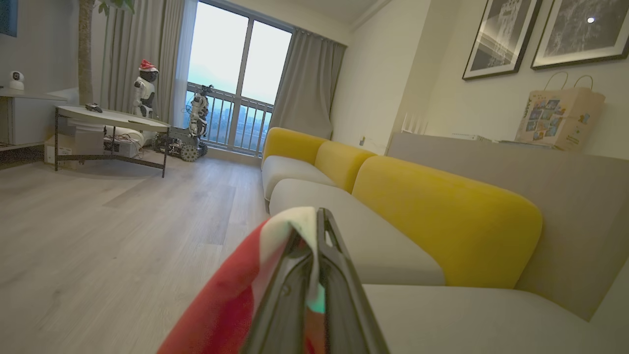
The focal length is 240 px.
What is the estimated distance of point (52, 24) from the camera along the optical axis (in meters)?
2.023

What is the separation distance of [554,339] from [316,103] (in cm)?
344.8

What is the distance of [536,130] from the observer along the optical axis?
117.9 centimetres

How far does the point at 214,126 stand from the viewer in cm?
376.8

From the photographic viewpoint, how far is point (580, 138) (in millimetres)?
1035

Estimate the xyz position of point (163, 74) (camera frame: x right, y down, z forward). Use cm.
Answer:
(-197.1, -135.5, 317.2)

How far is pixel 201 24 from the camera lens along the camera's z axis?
135.76 inches

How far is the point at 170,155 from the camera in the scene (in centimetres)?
304.3

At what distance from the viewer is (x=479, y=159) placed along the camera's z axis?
1.210 m

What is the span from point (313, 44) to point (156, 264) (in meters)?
3.514

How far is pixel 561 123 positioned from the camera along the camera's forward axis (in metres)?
1.081

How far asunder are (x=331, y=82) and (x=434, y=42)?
6.161 ft

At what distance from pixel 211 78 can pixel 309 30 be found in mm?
1615

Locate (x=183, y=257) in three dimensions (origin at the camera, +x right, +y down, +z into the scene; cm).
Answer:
(-62.2, 38.0, 116.6)

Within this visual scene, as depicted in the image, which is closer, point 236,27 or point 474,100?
point 474,100

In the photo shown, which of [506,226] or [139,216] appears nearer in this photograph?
[506,226]

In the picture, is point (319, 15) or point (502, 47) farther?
point (319, 15)

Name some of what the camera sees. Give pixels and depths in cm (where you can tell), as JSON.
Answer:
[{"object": "cloth", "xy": [230, 305]}, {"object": "low table", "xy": [108, 118], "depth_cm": 175.0}]
